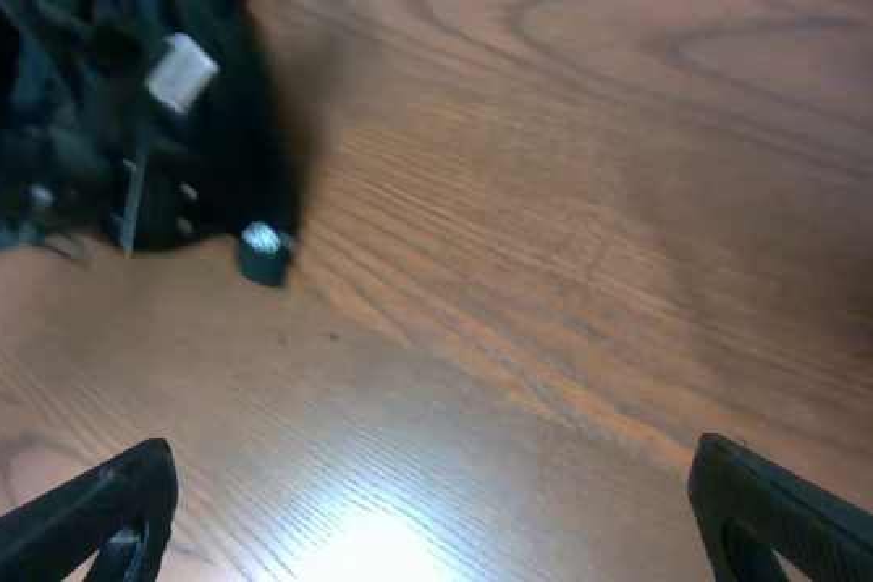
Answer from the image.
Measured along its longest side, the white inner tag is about 3.9cm.
